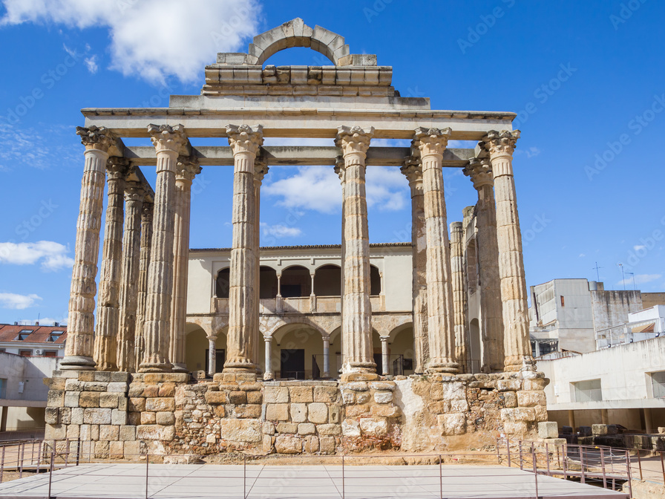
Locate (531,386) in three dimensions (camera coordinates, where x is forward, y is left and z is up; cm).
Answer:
(1629, -533, -368)

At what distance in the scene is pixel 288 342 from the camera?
34.2 meters

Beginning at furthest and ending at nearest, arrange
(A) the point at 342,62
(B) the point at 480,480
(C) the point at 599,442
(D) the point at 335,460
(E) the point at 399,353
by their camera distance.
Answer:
(E) the point at 399,353 → (C) the point at 599,442 → (A) the point at 342,62 → (D) the point at 335,460 → (B) the point at 480,480

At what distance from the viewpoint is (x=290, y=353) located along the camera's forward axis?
34.2 meters

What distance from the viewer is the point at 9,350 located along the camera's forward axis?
45.8 metres

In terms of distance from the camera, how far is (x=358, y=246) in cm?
1758

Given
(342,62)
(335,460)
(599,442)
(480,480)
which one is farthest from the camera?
(599,442)

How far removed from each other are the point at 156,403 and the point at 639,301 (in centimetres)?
3572

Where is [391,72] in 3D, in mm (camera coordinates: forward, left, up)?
(18712, -1821, 5467)

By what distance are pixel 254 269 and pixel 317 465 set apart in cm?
580

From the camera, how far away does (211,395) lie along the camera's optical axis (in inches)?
637

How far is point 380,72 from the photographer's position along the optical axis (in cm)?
1863

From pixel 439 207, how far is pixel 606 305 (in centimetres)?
2788

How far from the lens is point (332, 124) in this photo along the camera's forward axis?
1853 centimetres

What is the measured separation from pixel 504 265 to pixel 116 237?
12228 millimetres

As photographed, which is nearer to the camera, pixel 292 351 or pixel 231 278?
pixel 231 278

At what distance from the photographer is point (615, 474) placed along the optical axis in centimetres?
1246

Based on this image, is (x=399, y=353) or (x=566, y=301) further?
(x=566, y=301)

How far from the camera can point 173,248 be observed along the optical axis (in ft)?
60.4

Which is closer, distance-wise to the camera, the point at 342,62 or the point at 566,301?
the point at 342,62

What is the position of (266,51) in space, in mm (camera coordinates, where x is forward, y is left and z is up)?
(18771, 2060, 6134)

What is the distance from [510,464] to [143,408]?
9.59 m

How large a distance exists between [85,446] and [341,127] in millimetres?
11429
